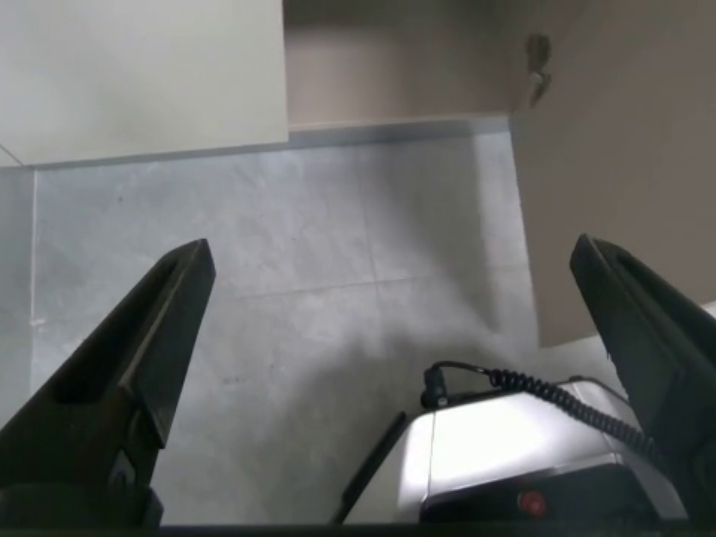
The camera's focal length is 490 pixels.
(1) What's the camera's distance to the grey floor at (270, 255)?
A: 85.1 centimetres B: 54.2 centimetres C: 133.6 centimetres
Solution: A
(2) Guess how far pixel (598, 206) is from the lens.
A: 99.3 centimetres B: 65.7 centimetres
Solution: B
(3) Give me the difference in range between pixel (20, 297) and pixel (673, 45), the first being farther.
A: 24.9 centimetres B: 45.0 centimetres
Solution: A
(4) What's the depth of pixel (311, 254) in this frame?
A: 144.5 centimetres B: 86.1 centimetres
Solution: B
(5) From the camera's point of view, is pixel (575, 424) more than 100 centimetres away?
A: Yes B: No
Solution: B
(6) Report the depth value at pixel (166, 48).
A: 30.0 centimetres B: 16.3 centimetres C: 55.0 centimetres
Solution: C
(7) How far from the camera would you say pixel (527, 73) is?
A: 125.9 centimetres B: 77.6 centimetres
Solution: B
